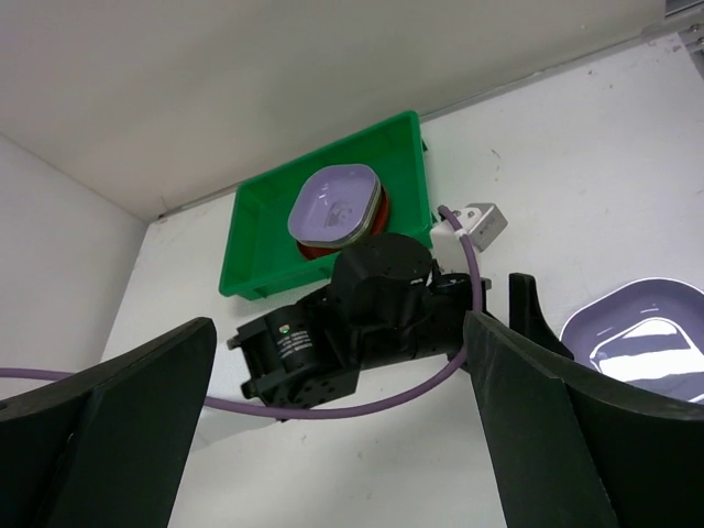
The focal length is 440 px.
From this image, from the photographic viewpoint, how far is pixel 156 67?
73.3 centimetres

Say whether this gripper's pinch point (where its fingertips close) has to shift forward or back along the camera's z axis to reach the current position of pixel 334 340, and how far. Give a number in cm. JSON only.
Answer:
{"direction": "forward", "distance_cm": 19.7}

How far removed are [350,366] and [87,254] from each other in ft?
2.911

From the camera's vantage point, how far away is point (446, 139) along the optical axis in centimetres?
70.8

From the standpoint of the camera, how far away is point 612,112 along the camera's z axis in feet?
1.897

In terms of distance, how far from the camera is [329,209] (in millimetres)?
714

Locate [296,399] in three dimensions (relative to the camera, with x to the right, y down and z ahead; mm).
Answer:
(-43, 98, 321)

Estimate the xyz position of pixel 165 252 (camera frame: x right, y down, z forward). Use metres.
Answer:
(-0.423, -0.033, 0.972)

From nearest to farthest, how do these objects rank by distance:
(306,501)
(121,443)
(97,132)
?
1. (121,443)
2. (306,501)
3. (97,132)

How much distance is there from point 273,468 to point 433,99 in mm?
641

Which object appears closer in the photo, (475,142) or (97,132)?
(475,142)

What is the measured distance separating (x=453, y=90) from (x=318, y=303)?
0.542 metres

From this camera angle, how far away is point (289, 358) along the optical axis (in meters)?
0.324

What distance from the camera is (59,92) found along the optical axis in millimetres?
788

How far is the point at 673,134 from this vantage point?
521mm

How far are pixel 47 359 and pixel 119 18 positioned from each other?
25.50 inches

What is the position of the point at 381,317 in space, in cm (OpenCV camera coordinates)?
(2.0, 3.8, 33.0)

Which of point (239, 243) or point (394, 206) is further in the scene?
point (239, 243)

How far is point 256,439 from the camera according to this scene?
612mm

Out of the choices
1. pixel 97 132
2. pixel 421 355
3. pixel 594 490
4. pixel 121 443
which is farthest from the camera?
pixel 97 132

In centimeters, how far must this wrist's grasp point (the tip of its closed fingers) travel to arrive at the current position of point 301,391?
18.5

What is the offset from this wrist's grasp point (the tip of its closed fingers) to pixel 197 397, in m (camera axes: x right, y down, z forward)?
(-0.042, 0.020, -0.018)

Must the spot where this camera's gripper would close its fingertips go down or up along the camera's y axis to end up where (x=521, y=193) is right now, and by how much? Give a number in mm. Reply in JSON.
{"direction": "up", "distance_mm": 120}

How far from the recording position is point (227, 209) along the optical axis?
930mm

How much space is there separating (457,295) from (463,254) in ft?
0.130

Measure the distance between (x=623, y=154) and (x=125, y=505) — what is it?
626mm

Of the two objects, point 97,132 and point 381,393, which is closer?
point 381,393
